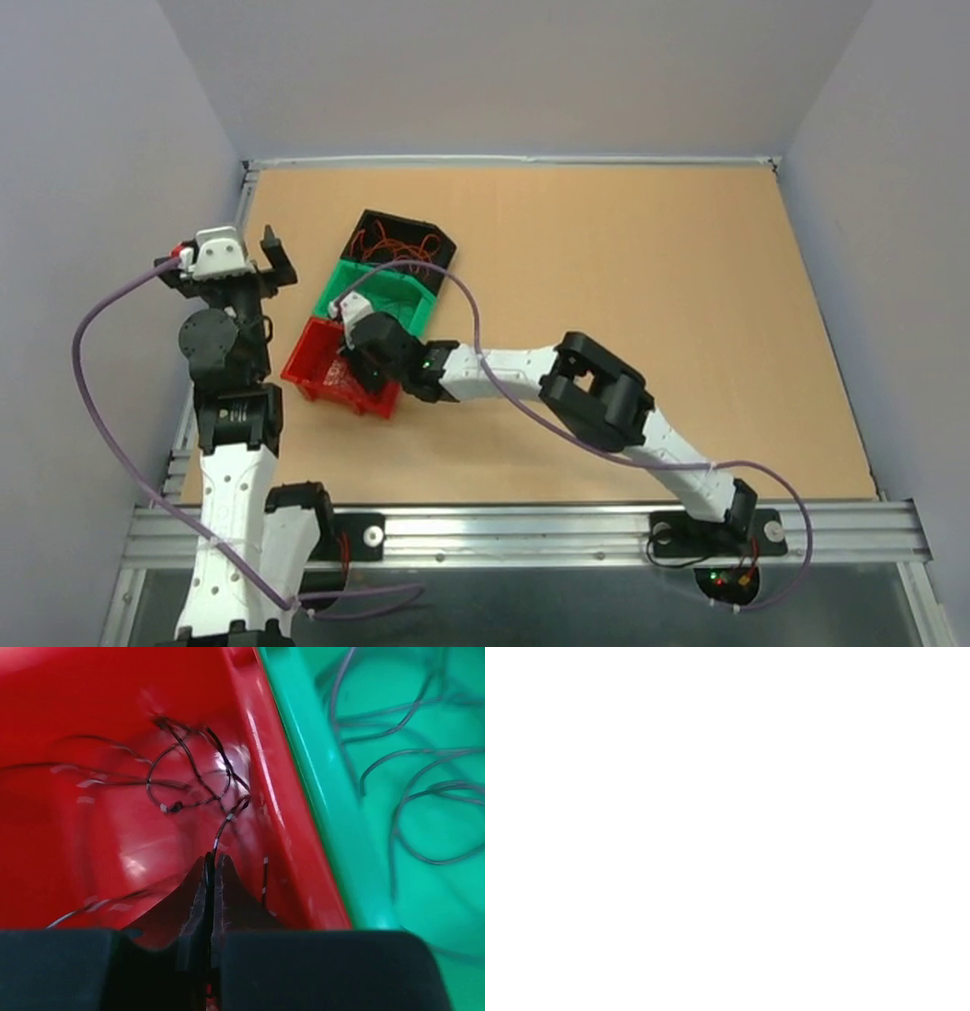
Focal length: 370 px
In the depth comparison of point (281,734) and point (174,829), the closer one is point (281,734).
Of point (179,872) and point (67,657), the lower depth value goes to point (67,657).
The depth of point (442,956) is 172 millimeters.
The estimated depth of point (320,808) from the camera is 108 millimeters.
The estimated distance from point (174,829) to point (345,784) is 105 millimeters.
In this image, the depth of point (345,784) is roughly 108 millimeters.
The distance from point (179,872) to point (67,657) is 108 millimeters.
